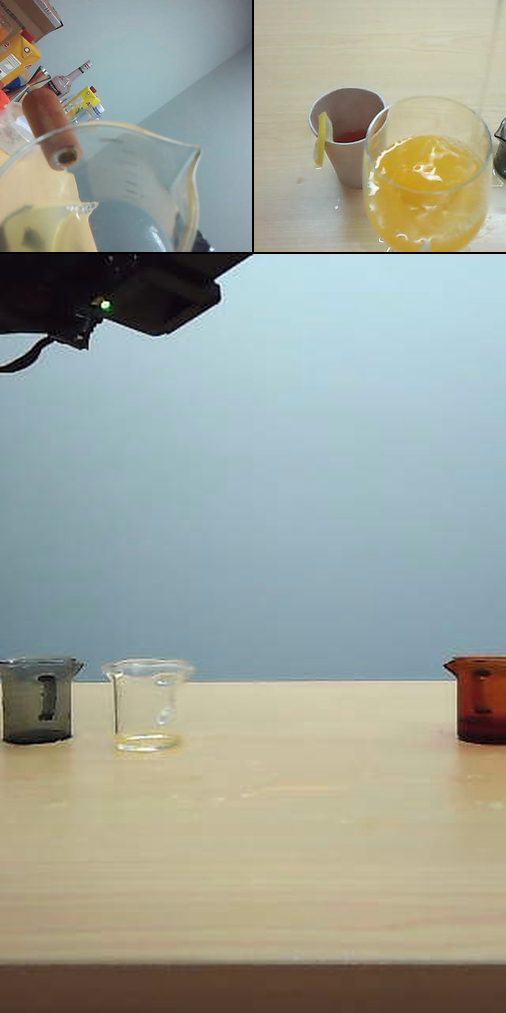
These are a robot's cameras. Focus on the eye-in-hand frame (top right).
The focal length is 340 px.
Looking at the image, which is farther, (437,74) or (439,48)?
(439,48)

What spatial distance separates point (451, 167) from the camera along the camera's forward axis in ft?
0.658

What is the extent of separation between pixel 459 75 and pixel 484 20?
15.5 centimetres

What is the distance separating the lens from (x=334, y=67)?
53.5 cm

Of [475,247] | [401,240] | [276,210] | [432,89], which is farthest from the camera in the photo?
[432,89]

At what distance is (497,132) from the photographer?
0.355 m

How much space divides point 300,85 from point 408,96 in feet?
0.501

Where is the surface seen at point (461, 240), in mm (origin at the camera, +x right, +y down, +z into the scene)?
(46, 65, 188)

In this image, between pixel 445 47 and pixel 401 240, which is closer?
pixel 401 240

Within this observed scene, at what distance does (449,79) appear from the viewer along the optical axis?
0.501 meters

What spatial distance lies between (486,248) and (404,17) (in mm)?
428

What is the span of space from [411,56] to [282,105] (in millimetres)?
201

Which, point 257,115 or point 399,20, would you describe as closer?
point 257,115

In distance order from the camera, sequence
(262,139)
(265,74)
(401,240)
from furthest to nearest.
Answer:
1. (265,74)
2. (262,139)
3. (401,240)

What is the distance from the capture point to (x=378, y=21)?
61.1 centimetres

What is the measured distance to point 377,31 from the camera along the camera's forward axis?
1.939ft

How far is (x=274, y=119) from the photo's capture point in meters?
0.472

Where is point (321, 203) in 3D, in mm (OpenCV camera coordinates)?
(-62, 84, 381)

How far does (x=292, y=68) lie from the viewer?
540 millimetres

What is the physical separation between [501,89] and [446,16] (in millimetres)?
200

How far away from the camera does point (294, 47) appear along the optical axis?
574mm

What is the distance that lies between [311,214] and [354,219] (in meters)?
0.046

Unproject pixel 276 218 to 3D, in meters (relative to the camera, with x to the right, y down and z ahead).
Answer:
(-0.106, 0.097, 0.373)
